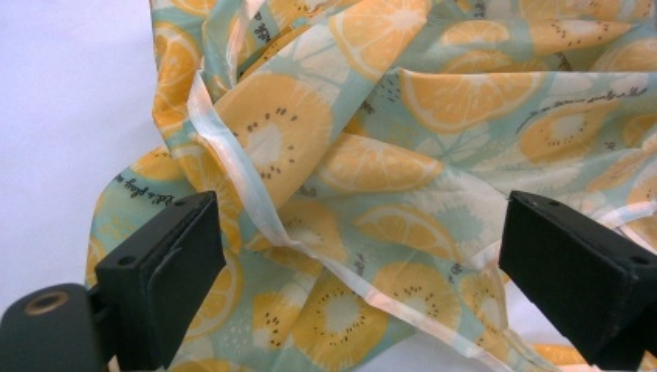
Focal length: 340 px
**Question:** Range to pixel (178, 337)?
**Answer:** 73 millimeters

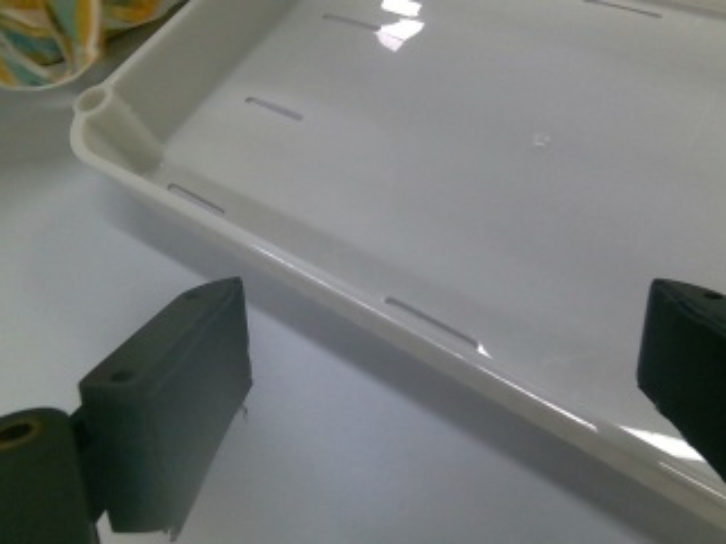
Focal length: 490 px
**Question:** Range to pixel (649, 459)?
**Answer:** 134 millimeters

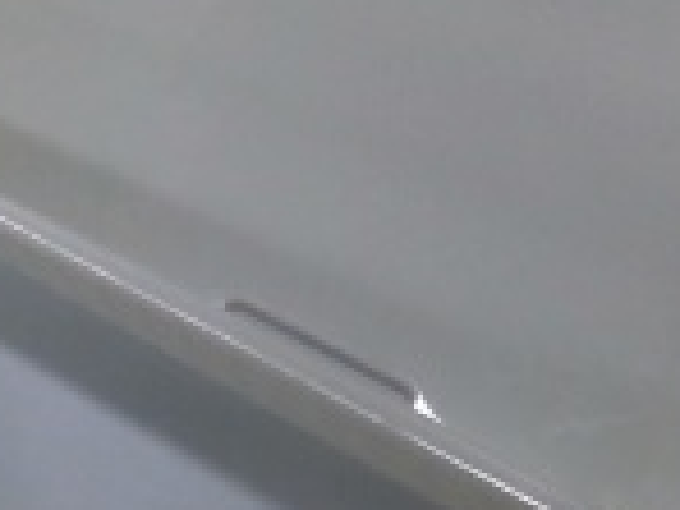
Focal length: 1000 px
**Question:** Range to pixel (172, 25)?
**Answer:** 201 millimeters

